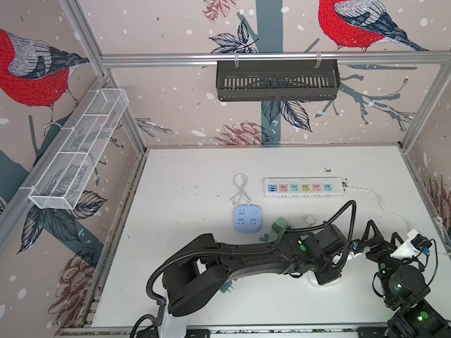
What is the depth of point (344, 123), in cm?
120.2
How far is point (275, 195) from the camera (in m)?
1.044
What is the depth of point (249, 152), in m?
1.269
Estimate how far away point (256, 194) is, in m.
1.055
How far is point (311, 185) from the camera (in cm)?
106.3
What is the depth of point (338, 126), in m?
1.206
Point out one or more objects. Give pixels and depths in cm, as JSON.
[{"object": "blue square socket hub", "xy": [247, 217], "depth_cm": 98.2}, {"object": "white power strip cable", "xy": [389, 213], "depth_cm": 101.0}, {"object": "white multicolour power strip", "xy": [273, 187], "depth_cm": 105.4}, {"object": "teal plug adapter", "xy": [224, 288], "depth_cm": 82.8}, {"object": "green plug adapter", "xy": [281, 223], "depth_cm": 98.4}, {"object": "white blue hub cable", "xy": [240, 180], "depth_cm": 111.3}]
